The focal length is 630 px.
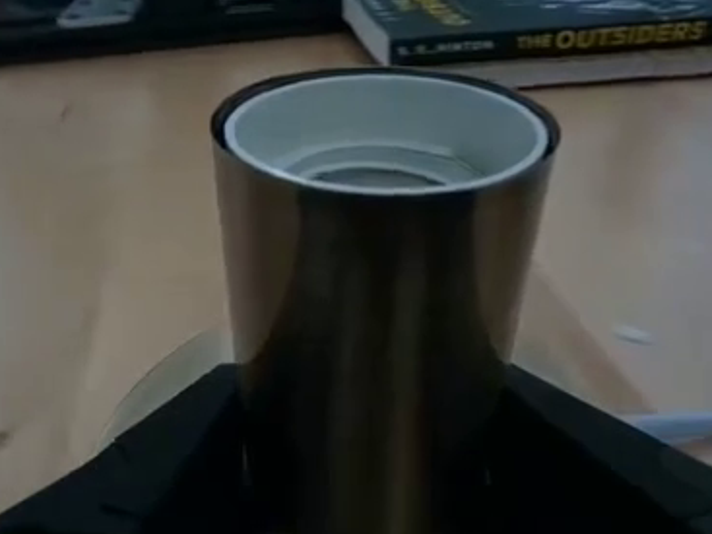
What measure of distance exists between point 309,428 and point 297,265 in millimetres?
24

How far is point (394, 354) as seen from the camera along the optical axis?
0.076 meters

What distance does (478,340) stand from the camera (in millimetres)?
80

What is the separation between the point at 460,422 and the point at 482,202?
32 mm

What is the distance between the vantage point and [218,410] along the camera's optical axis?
0.271ft

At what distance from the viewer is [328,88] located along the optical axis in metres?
0.093

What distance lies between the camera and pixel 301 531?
0.093 m

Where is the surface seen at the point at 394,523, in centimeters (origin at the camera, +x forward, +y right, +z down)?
(9.0, 0.5, 3.7)

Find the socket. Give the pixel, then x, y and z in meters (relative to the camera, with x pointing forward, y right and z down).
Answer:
(379, 296), at (0.072, 0.003, 0.003)

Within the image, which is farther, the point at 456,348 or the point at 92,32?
the point at 92,32

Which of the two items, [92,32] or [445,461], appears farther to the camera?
[92,32]

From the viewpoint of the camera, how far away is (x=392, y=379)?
0.078 m

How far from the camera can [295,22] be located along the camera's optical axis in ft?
1.256

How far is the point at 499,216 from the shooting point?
2.80 inches

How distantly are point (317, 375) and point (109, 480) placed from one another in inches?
1.08

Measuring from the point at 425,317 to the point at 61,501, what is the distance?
4.3cm

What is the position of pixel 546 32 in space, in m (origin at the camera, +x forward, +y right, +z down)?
(0.306, 0.089, -0.111)

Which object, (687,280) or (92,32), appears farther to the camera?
(92,32)
